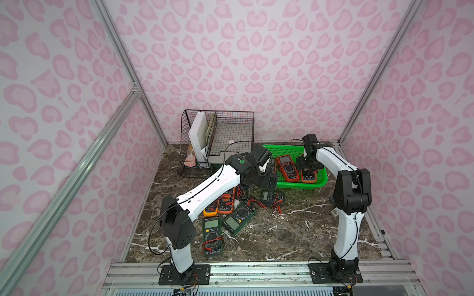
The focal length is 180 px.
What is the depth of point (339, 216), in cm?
62.7
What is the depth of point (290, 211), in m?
0.922
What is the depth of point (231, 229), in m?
0.845
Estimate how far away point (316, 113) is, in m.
1.111
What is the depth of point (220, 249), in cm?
78.4
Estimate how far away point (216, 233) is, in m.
0.828
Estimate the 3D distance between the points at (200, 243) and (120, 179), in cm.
46.6
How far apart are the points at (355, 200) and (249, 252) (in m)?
0.487
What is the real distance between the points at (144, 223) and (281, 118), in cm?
93.7
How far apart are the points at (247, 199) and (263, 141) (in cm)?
44.1
